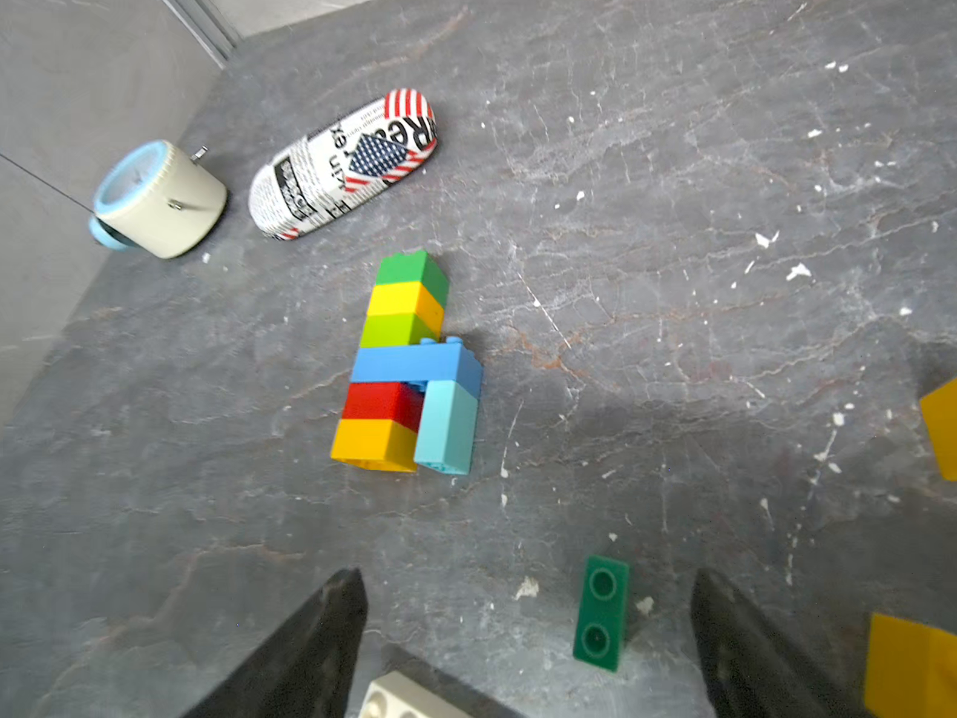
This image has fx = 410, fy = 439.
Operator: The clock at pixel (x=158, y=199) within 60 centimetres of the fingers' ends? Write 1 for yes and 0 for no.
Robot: 1
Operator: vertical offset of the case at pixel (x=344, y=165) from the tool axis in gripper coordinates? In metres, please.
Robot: Move 0.071 metres up.
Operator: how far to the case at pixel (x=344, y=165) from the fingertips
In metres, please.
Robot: My estimate: 0.301 metres.
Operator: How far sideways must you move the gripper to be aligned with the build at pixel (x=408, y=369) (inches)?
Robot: Around 2.6 inches left.
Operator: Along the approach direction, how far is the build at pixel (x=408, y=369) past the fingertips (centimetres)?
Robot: Still 12.3 centimetres.
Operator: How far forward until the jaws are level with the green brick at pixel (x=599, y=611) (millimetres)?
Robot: 29 millimetres from the fingertips.
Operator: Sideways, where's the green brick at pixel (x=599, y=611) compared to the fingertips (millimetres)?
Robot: My estimate is 23 millimetres right.
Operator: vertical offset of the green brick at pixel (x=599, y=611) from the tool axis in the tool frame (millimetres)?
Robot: The gripper should go 53 millimetres down.
